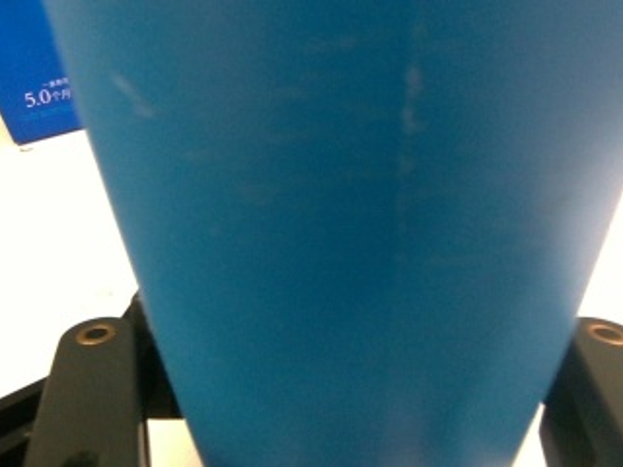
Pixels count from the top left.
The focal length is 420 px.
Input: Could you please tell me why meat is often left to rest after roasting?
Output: Resting helps the meat keep more of its juices when it is cut.
Input: Is the point at (41, 203) farther from the camera than the blue box located at (18, 78), or is it the other way around? Format: JSON
Output: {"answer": "blue box located at (18, 78)"}
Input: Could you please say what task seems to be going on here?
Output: A gripper seems to be holding or about to grasp a blue, cup-like object.
Input: The point at (590, 394) is how far from the camera (millimetres)? Format: JSON
Output: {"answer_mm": 65}
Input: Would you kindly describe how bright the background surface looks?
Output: The background surface is very bright and looks overexposed to nearly plain white.
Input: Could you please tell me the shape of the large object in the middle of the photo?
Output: Tapered, narrower towards the bottom
